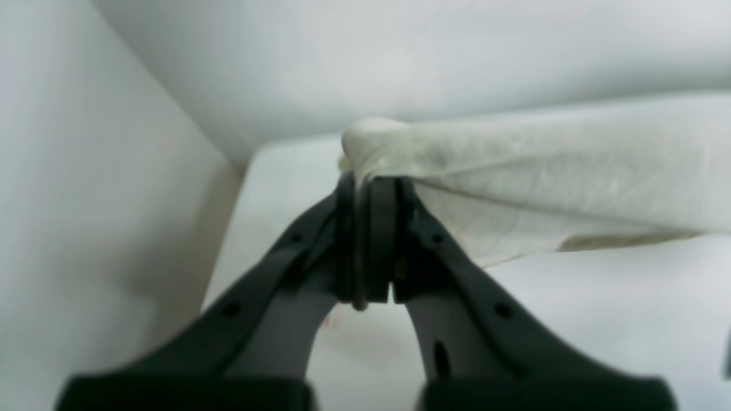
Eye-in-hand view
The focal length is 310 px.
Depth of the point at 104,101 from the viewer? 51.8 cm
Let me know the depth of the point at 673,251. 37.5 cm
which one is more distant the point at 304,101 or the point at 393,365 the point at 304,101
Of the point at 218,101 and the point at 377,207, which is a longer way from the camera? the point at 218,101
I want to know how far the point at 326,393 is from the camera. 38.2 cm
So how far is the point at 393,365 from the point at 326,393? 8.9 cm
For the log: distance between the point at 218,101 and the point at 304,101? 17.8 cm
